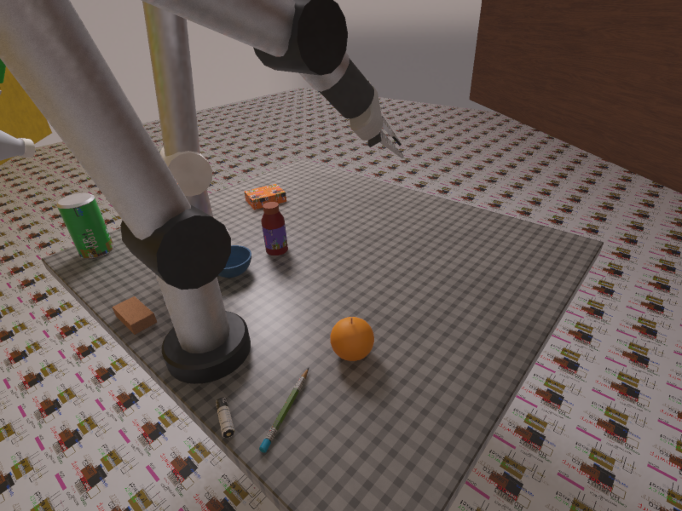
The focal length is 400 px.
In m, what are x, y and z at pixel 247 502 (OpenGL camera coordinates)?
(-0.260, -0.687, -1.110)

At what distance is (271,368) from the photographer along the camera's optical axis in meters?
0.558

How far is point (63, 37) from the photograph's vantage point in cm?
31.5

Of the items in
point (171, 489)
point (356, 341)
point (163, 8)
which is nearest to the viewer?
point (163, 8)

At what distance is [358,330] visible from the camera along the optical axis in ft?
1.765

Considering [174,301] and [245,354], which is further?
[245,354]

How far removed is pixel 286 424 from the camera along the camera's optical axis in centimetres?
48.3

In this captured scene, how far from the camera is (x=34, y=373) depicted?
153.8 cm

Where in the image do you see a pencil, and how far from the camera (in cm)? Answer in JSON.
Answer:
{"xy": [282, 413], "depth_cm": 48.6}

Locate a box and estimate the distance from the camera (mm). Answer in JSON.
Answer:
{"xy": [264, 196], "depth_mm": 994}

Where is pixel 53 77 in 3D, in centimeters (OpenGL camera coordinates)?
(-23.2, 14.3, -32.2)

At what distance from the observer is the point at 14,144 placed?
0.613 m

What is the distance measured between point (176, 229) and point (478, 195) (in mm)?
2616

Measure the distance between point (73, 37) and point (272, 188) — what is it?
2.341ft

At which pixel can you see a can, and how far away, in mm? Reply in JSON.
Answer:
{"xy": [85, 225], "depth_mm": 783}

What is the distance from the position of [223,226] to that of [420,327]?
0.333 m

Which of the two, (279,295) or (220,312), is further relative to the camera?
(279,295)

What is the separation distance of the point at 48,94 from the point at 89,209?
20.35 inches

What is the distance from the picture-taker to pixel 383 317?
0.639 m

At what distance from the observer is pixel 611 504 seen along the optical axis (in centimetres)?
107.0
